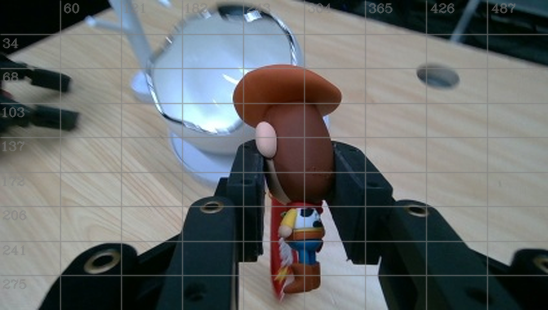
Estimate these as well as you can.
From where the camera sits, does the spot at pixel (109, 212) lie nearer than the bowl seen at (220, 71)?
yes
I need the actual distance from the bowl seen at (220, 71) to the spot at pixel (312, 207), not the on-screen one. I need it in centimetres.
24.2 cm
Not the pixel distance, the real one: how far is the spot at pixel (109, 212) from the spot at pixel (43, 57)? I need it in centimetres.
33.3 cm
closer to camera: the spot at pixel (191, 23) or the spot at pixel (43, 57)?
the spot at pixel (191, 23)
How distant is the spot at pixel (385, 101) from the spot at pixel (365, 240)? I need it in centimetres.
28.4 cm
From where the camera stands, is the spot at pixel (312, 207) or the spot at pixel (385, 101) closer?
the spot at pixel (312, 207)
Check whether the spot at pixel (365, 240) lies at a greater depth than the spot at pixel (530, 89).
no
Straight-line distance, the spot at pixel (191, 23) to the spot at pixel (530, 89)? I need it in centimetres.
38.1 cm
